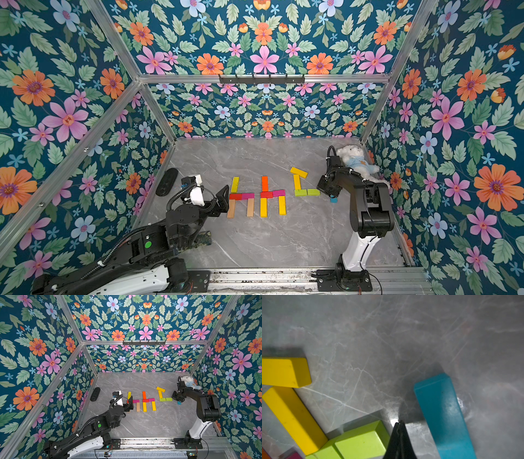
<question>Could you tell me how far apart the surface at (403, 383) and the blue block at (443, 416) really are?</question>
<answer>0.042 m</answer>
<question>Could you tell me how far apart the surface at (406, 432) and the surface at (339, 391) really are?</question>
<answer>0.086 m</answer>
<question>Could you tell me how far apart the surface at (455, 392) and the surface at (307, 430) really are?</question>
<answer>0.172 m</answer>
<question>Could you tell me how far apart the surface at (394, 318) and the surface at (452, 409) really are?</question>
<answer>0.084 m</answer>
<question>Which is nearer to the camera, would you say: the surface at (403, 383) or the surface at (455, 392)?</question>
<answer>The surface at (455, 392)</answer>
<question>Distance of the surface at (406, 432) from the lens?</question>
<answer>0.078 m</answer>
<question>which one is more distant the blue block at (443, 416) or the surface at (307, 430)</question>
<answer>The surface at (307, 430)</answer>
